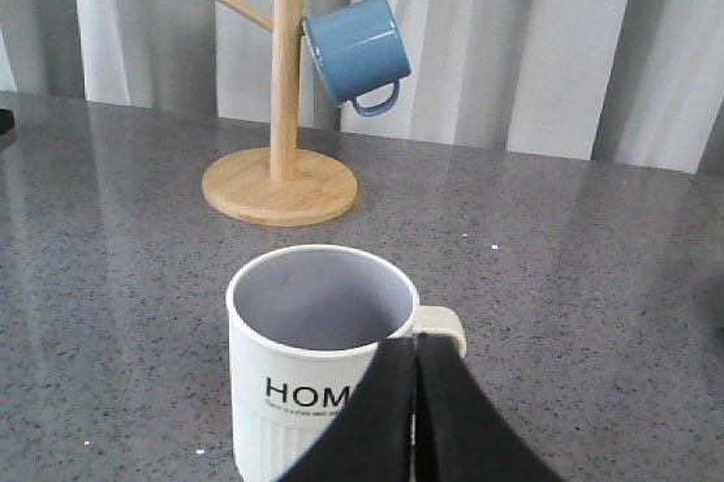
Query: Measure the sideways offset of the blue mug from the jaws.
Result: I'd say 43 millimeters left.
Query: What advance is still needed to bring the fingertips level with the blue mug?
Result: 399 millimeters or so.
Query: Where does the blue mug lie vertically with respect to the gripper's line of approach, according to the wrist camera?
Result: Go 30 millimeters up.
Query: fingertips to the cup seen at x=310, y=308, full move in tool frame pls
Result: It's 54 millimeters left, 80 millimeters down and 191 millimeters forward.
